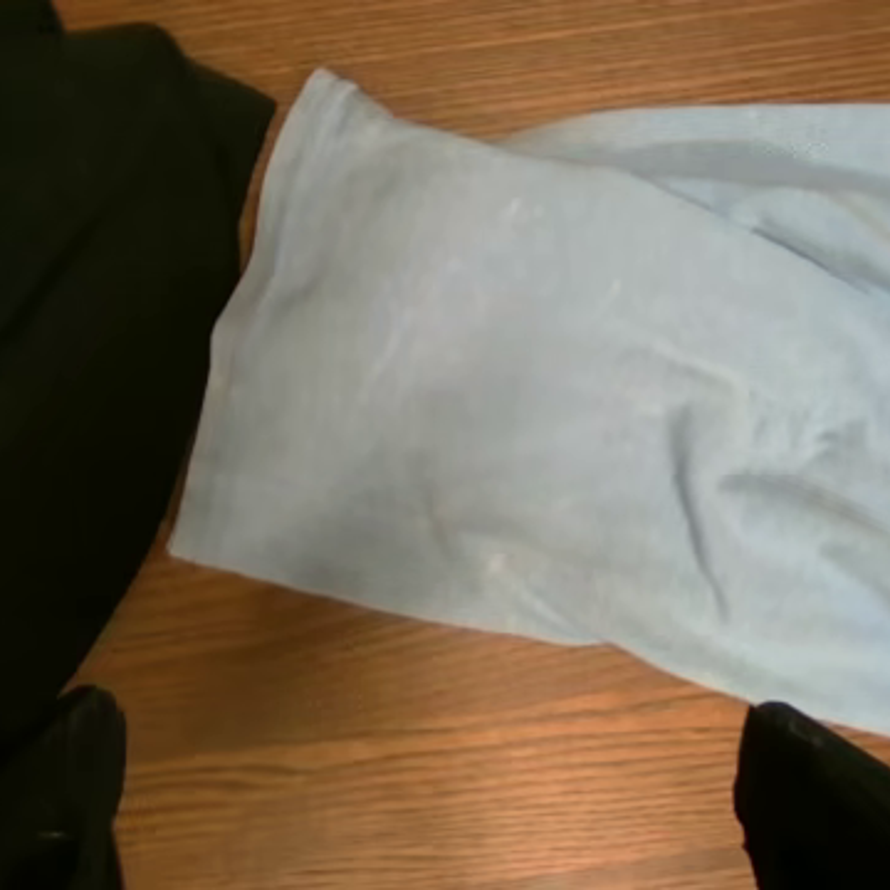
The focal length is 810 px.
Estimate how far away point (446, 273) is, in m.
0.301
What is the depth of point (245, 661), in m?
0.313
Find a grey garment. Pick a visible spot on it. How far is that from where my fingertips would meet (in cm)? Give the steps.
Where the fingertips would meet: pixel (425, 730), depth ≈ 9.5 cm
Grey garment: pixel (715, 386), depth ≈ 31.0 cm
Ahead = object depth - fingertip depth = 31.0 - 9.5 = 21.5 cm
Right of the fingertips ≈ 11.0 cm
Down from the fingertips ≈ -5.7 cm
Straight-line distance = √(ahead² + right² + down²) = √(21.5² + 11.0² + (-5.7)²) = 24.8 cm
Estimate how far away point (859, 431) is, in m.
0.314
